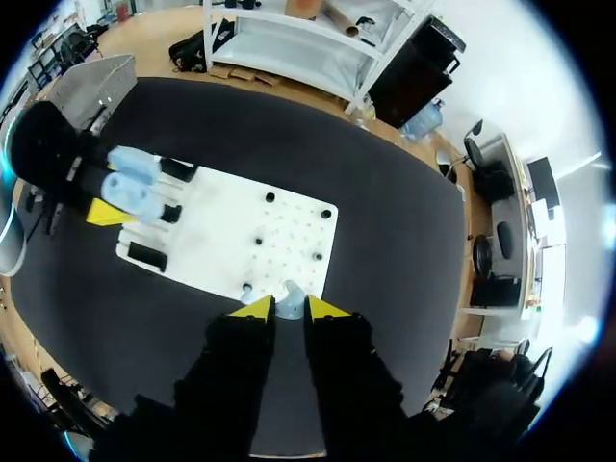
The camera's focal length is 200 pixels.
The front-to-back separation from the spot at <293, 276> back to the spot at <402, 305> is 4.0 cm.
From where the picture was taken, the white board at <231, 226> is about 25.3 cm away.
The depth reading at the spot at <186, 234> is 23.6 cm.
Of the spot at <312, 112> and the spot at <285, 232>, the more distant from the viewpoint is the spot at <312, 112>.
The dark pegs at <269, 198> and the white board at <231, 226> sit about 6.2 cm from each other.
